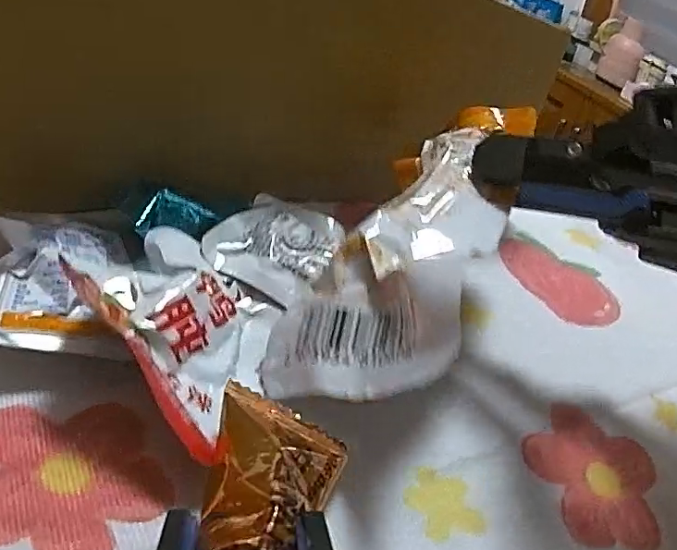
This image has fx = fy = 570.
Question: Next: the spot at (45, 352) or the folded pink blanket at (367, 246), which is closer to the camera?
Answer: not found

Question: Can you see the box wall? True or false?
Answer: true

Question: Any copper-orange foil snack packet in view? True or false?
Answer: true

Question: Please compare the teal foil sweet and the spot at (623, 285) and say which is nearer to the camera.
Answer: teal foil sweet

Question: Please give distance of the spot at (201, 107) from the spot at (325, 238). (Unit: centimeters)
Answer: 7.4

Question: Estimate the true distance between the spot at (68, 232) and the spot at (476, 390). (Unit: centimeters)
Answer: 15.9

